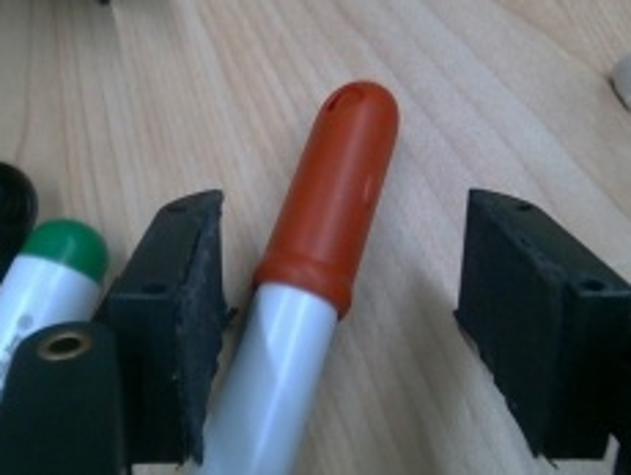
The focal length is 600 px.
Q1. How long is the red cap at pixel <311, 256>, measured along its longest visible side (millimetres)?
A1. 38 millimetres

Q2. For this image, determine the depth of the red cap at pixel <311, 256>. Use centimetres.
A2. 9.7 centimetres

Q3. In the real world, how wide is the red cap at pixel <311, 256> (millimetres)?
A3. 16 millimetres

